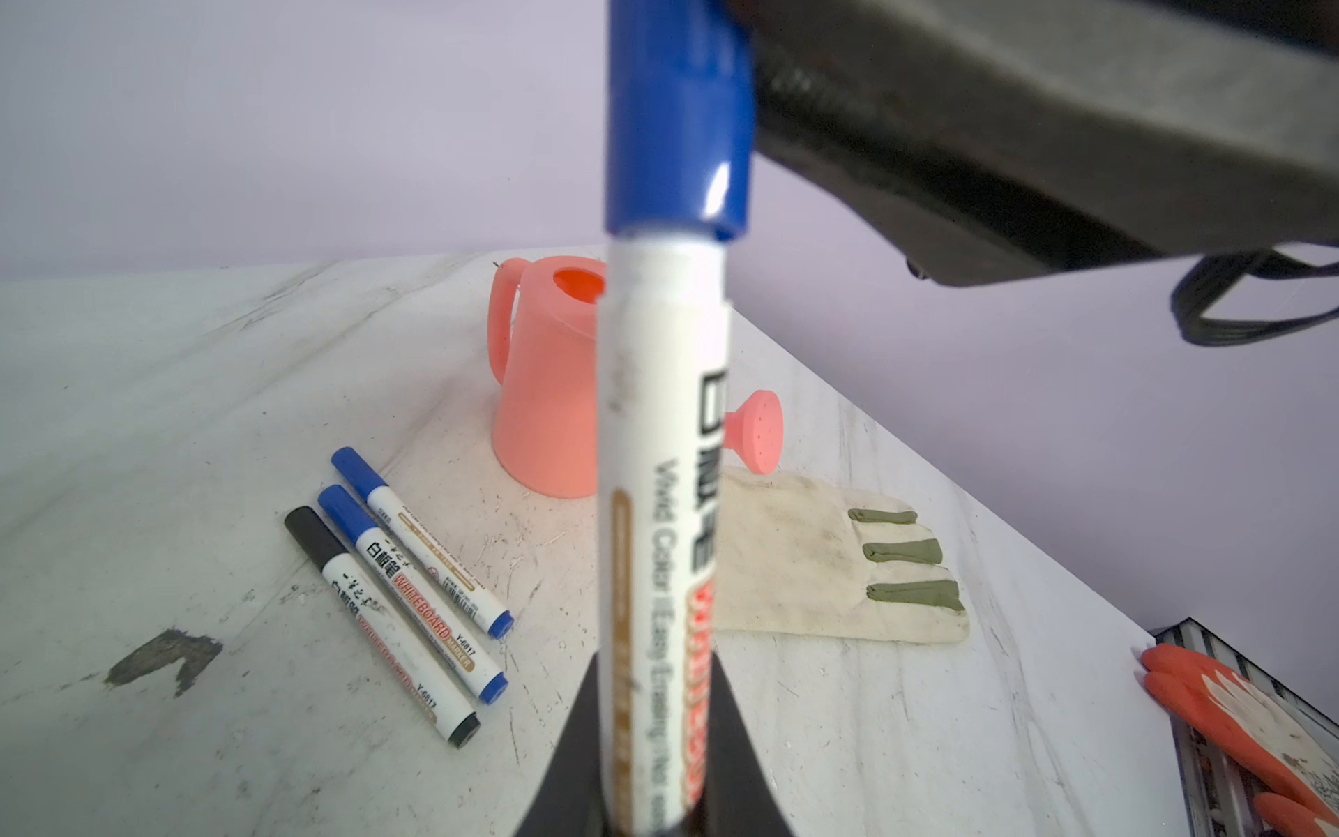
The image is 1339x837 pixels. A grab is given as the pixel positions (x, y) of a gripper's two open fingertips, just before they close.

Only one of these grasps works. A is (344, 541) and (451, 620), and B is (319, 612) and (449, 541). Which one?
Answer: B

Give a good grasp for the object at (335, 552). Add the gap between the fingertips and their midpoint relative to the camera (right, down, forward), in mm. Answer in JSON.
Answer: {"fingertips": [[322, 628], [456, 541]], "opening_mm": 69, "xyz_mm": [-132, 80, 240]}

